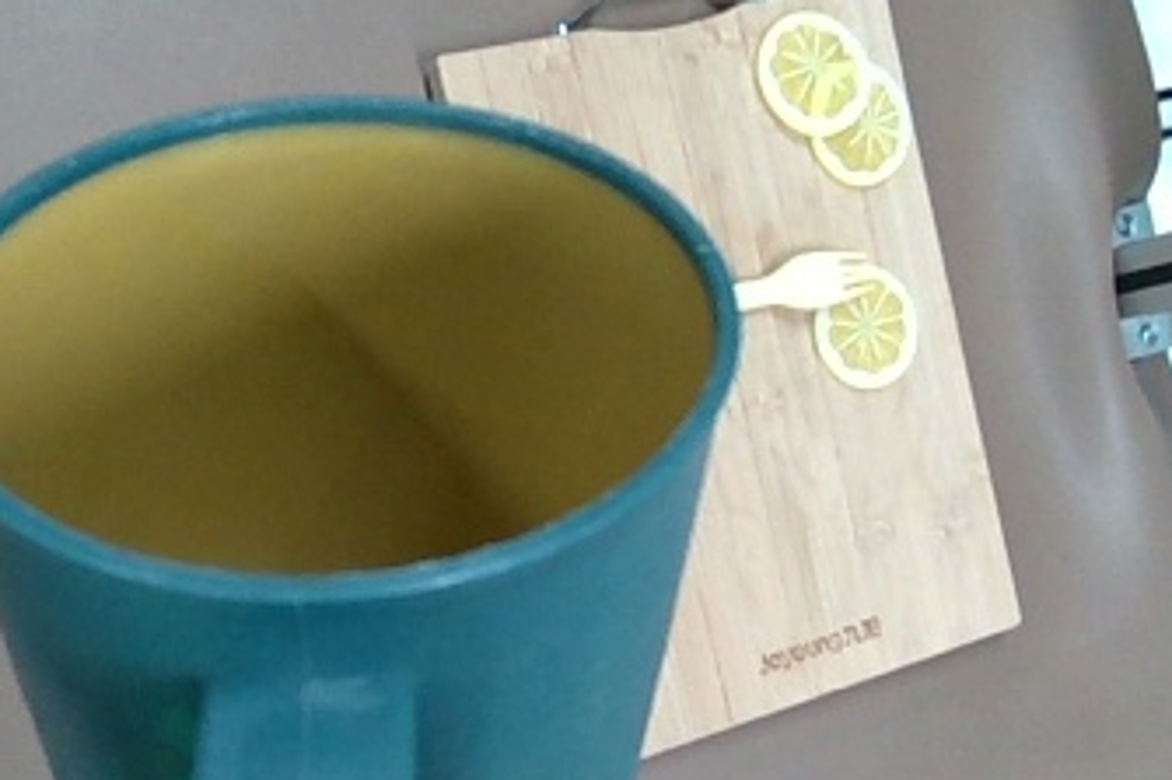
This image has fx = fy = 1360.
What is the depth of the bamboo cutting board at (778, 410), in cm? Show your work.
Physical size ≈ 32.5 cm
Endpoints: (657, 32), (866, 682)
Apparent size = √((866 − 657)² + (682 − 32)²) = 683 px
Depth = focal length × physical size ÷ apparent size = 1360 × 32.5 ÷ 683 = 64.7 cm
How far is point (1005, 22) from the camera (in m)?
0.692
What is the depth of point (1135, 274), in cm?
69.7
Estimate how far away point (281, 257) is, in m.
0.163
